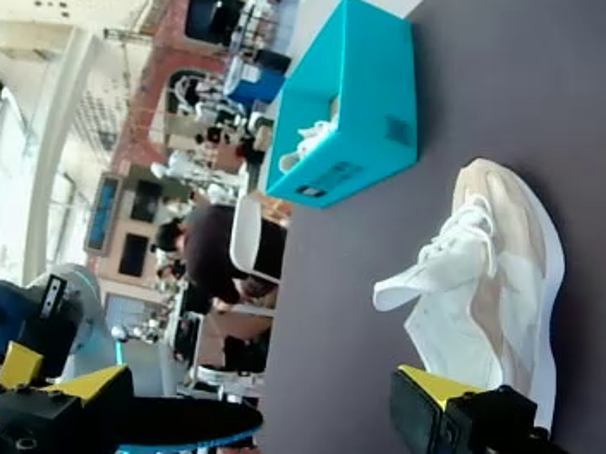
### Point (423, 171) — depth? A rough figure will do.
51 cm

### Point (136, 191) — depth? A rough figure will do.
658 cm

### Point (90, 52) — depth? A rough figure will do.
552 cm

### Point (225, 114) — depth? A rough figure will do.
528 cm

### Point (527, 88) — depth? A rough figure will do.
33 cm

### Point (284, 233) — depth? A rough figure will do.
205 cm

